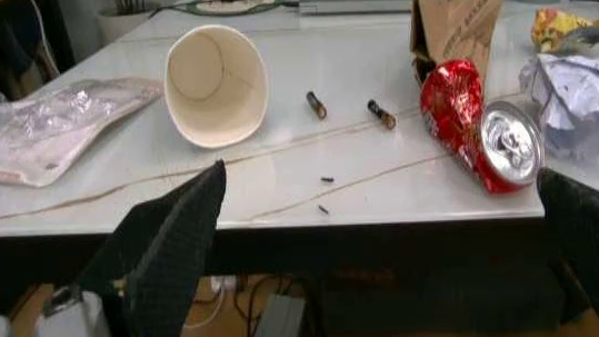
Give me the width of the blue-white cup, please. Reply in plain English. In reality, the blue-white cup is 9.0 cm wide.
How far is the blue-white cup to the crushed red can? Reply in plain English. The 3D distance between the blue-white cup and the crushed red can comes to 24.2 cm.
In this picture, how far from the camera is the blue-white cup? Reply in plain English. The z-distance from the camera to the blue-white cup is 35.1 cm.
